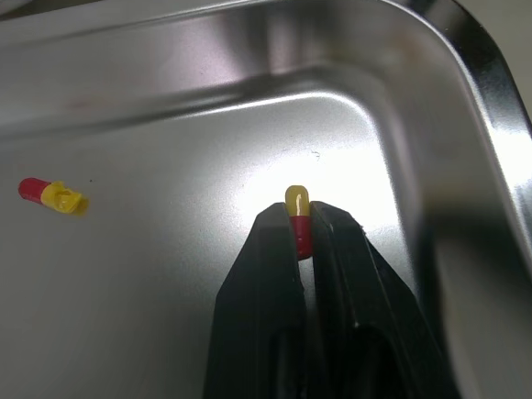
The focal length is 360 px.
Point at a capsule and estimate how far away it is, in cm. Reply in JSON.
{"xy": [296, 194], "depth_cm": 10.6}
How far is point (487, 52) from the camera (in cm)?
8.9
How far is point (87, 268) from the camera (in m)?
0.11
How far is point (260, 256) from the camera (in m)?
0.07
